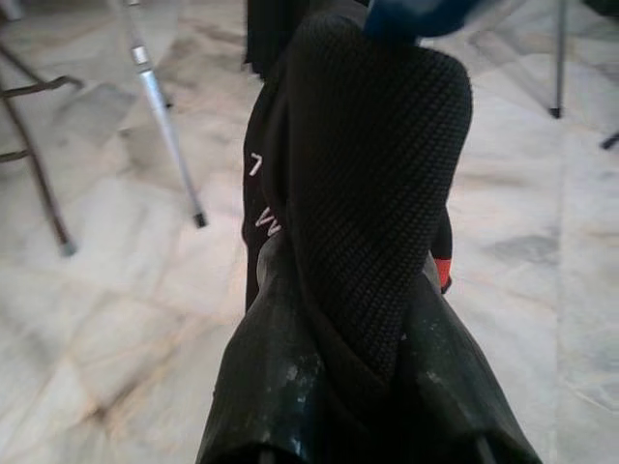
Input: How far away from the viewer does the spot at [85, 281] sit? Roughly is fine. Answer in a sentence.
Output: That's 32 inches.
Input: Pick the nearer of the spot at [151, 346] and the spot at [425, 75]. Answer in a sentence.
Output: The spot at [425, 75] is the nearer one.
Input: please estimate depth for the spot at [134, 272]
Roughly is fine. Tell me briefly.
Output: 32 inches from the camera.
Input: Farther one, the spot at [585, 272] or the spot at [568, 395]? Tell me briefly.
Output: the spot at [585, 272]
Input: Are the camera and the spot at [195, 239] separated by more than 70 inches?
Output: no
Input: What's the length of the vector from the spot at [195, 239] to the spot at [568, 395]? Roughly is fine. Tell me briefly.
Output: Around 31 inches.
